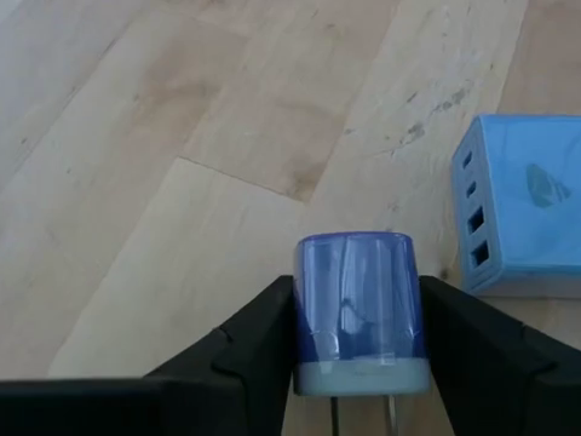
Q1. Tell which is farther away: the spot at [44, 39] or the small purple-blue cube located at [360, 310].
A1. Farther: the spot at [44, 39]

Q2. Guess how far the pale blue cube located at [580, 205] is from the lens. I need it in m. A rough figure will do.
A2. It's roughly 0.08 meters from the lens.

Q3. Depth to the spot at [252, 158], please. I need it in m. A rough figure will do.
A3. Looks like 0.11 meters.

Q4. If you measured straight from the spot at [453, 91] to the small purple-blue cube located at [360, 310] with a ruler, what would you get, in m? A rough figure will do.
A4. Roughly 0.07 meters.

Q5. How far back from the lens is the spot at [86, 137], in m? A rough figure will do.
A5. Maybe 0.11 meters.

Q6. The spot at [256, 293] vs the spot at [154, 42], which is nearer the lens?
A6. Closer: the spot at [256, 293]

